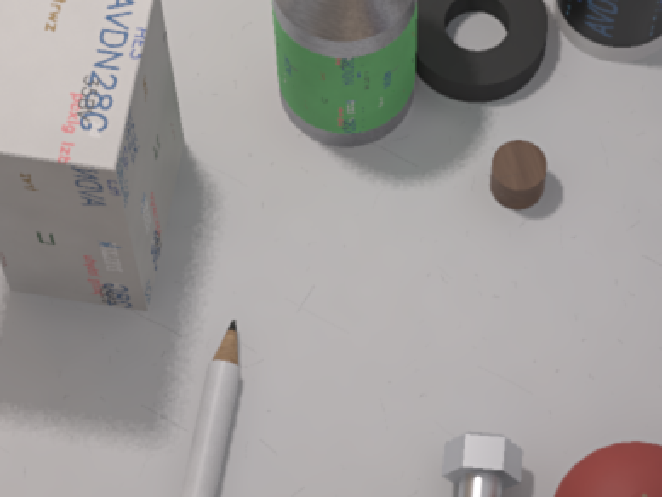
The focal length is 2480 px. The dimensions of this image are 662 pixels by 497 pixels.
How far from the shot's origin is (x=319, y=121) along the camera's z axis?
3.905 ft

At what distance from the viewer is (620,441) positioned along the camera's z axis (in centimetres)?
114.7

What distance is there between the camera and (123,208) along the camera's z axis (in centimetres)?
106.8

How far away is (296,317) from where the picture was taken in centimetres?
117.5

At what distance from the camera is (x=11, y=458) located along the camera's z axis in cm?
114.9

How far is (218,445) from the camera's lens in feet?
3.726
